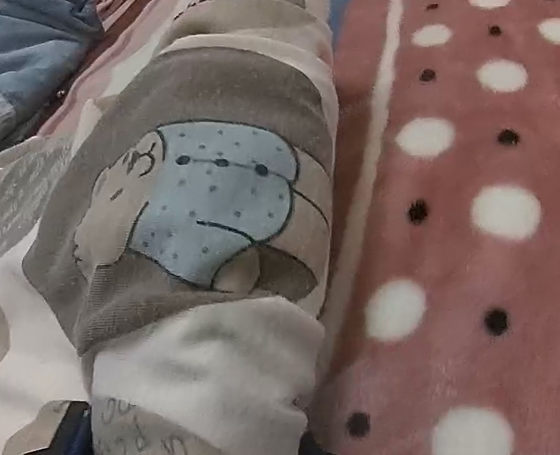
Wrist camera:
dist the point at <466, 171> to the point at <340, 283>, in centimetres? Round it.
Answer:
They're about 5 cm apart.
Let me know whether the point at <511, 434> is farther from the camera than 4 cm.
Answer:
Yes.
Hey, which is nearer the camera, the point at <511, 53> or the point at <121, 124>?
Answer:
The point at <121, 124>.
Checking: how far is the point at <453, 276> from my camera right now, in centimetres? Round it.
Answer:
Looks like 11 cm.
